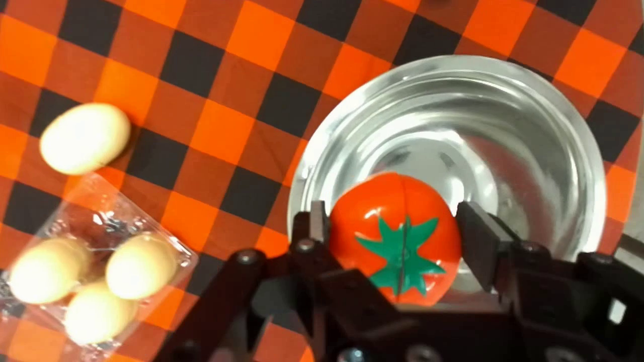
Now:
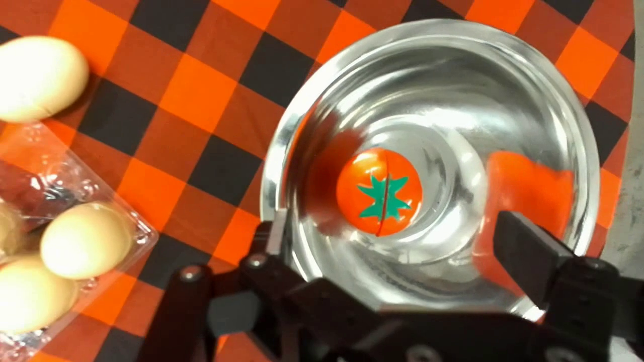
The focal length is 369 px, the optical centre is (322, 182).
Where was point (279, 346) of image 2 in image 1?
on the gripper
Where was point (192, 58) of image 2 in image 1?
[214, 102]
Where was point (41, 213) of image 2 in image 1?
[104, 245]
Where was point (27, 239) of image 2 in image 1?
[96, 269]
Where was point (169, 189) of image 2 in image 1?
[205, 215]
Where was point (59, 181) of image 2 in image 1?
[116, 215]
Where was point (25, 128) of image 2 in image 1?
[85, 180]
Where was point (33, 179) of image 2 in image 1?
[95, 215]
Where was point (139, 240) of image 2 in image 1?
[182, 263]
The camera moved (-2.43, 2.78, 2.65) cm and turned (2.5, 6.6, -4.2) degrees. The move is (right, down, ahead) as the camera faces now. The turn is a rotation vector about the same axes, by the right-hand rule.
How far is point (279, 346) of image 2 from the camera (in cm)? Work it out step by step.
In image 1: it moves with the camera, so can't triangulate
Estimated depth ≈ 10.6 cm
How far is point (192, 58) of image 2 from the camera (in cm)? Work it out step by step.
In image 1: (214, 102)
Lens distortion: small
With the camera's turn undone = (214, 102) rotated by (-2.5, -6.6, 4.2) degrees = (173, 106)
Parallax in y = 106 − 58 = 48 px
Pixels from centre = 106 − 182 = -76 px
Depth = (focal length × move down − pixels from centre × move ahead) ÷ parallax = (369 × 2.78 − (-76) × 2.65) ÷ 48 = (1025.82 − (-201.4)) ÷ 48 = 1227.22 ÷ 48 = 25.6 cm
